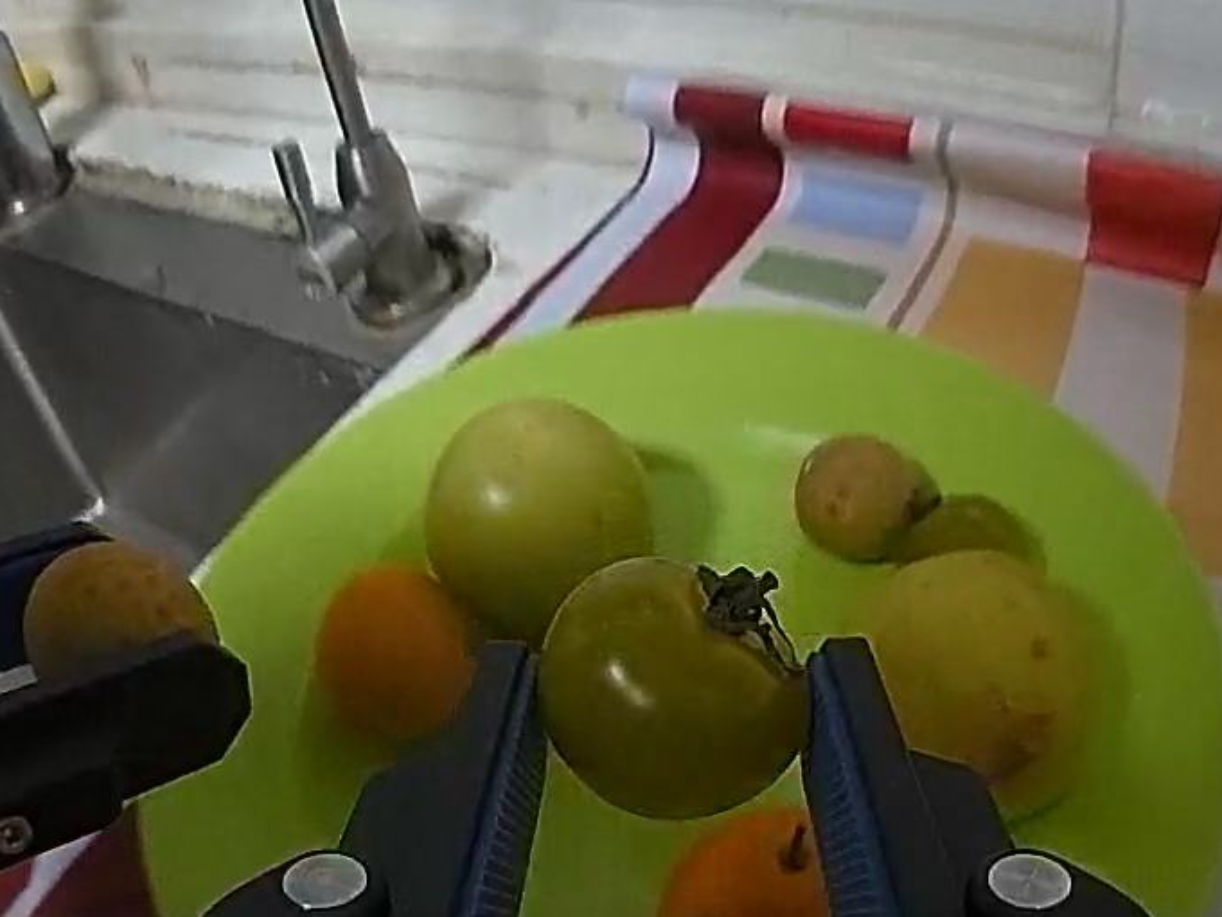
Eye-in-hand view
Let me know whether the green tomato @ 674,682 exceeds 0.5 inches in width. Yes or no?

Yes

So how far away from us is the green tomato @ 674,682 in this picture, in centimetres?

10.8 centimetres.

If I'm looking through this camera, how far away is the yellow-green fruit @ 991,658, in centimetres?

About 16.5 centimetres from the camera.

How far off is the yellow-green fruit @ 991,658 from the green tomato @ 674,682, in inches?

It comes to 3.0 inches.

